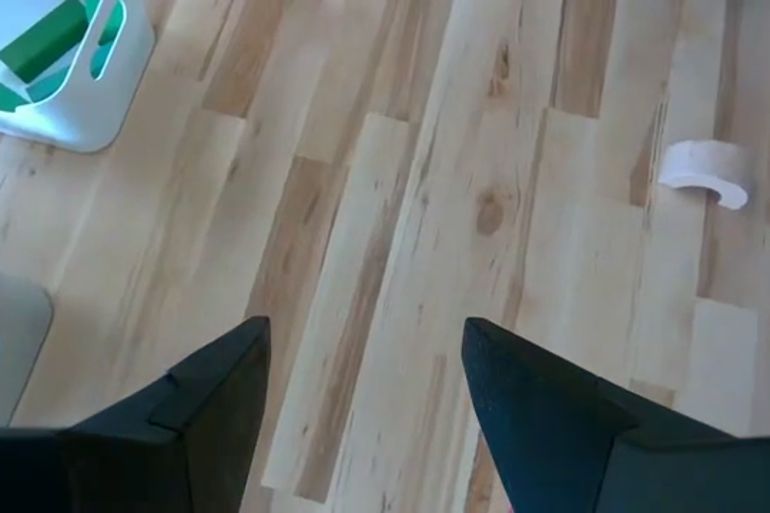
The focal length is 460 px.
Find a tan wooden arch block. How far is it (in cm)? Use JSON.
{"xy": [705, 170], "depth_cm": 32.1}
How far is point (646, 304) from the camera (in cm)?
32.7
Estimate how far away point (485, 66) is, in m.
0.37
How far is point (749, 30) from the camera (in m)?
0.37
